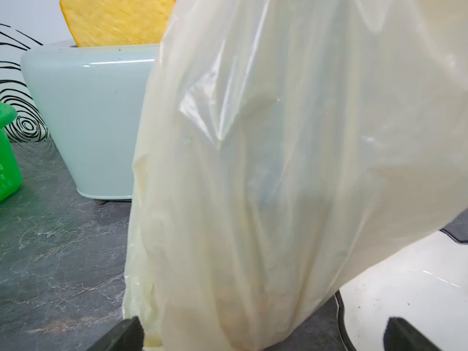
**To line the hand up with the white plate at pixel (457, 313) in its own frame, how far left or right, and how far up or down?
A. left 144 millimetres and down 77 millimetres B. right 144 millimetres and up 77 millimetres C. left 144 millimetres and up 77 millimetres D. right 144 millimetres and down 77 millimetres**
D

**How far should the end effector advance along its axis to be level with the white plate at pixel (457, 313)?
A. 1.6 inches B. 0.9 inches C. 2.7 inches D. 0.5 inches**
C

